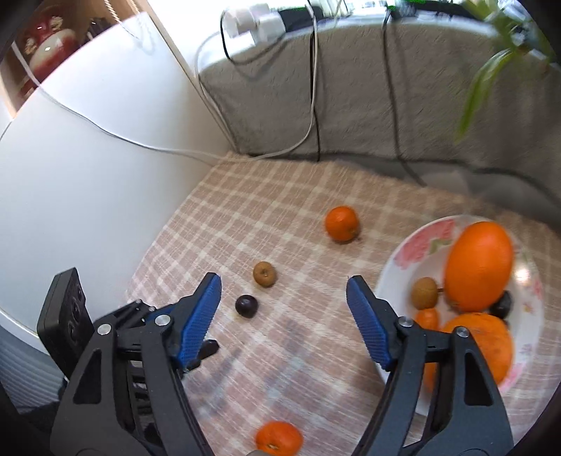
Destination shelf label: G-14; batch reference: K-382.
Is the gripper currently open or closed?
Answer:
It is open.
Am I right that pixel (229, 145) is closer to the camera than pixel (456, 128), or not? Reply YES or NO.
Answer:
NO
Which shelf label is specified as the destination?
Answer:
The specified destination shelf label is G-14.
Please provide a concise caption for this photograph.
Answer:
A robotic gripper is positioned above a checked tablecloth with small round items and a floral plate.
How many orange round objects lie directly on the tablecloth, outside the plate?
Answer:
Two orange objects.
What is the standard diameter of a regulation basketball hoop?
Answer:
A regulation basketball hoop has an inner diameter of 18 inches, or approximately 46 centimetres.
